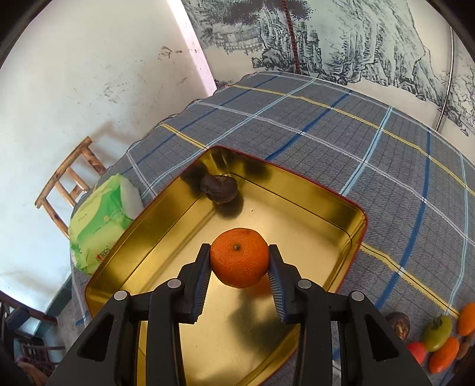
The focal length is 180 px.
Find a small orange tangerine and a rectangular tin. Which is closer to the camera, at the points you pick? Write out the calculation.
Small orange tangerine: at (239, 257), depth ≈ 10.3 cm
Rectangular tin: at (327, 190), depth ≈ 13.3 cm
Compare the depths: 10.3 < 13.3
Closer to the camera: small orange tangerine
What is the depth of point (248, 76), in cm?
47.0
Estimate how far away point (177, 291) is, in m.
0.072
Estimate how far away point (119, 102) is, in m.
0.625
